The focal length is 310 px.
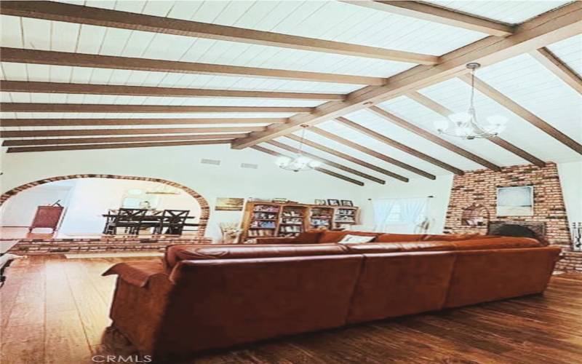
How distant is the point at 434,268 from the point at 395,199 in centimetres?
756

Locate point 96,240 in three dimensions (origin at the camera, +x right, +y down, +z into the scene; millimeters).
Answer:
(-4282, 1288, 6898)

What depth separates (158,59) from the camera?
10.7ft

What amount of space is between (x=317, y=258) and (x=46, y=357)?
177 cm

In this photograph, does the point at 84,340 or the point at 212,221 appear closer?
the point at 84,340

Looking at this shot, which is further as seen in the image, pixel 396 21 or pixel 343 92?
pixel 343 92

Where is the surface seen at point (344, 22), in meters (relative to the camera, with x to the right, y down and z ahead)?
(0.50, -1.50, 2.94)

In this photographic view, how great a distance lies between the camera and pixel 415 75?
4293 millimetres

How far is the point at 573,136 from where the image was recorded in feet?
18.8

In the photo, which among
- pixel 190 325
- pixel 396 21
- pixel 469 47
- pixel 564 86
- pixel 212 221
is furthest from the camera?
pixel 212 221

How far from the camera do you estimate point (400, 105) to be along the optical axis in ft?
19.0

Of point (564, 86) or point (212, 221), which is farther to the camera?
point (212, 221)

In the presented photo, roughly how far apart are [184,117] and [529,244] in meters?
5.68

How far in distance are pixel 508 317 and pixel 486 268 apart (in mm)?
489

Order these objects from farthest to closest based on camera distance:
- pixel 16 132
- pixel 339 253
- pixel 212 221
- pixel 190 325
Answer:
pixel 212 221 > pixel 16 132 > pixel 339 253 > pixel 190 325

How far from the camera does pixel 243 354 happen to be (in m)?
2.02

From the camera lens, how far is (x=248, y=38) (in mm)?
2820

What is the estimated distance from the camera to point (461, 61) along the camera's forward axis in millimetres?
3727

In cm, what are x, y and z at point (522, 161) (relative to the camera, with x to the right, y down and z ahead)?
(540, -48, 730)

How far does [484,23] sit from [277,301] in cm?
324

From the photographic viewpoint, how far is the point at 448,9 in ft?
9.39

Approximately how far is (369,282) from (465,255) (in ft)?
4.07

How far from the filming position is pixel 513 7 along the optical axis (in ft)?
9.62
